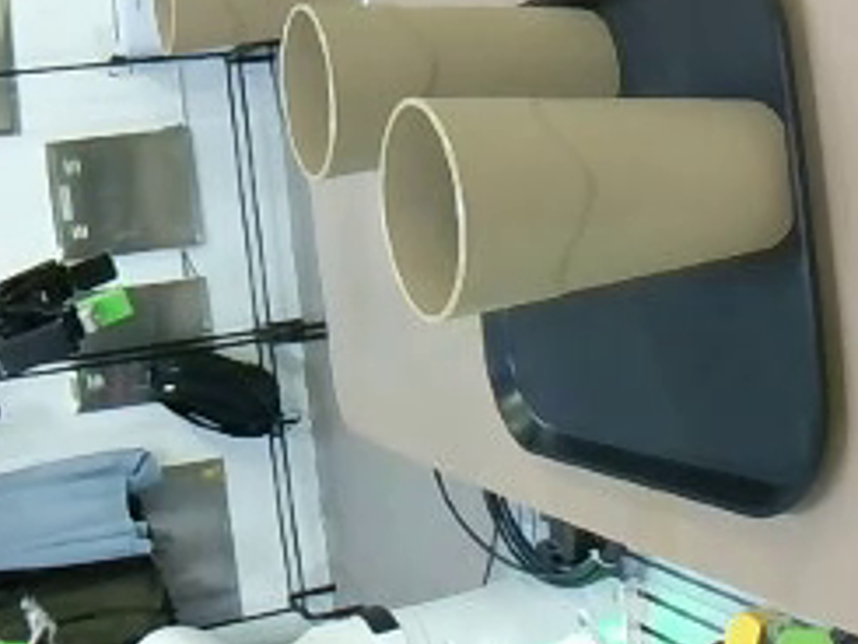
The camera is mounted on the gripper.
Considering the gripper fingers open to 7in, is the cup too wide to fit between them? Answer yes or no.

no

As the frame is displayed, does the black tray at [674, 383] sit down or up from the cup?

down

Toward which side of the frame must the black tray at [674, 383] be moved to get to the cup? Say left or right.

left

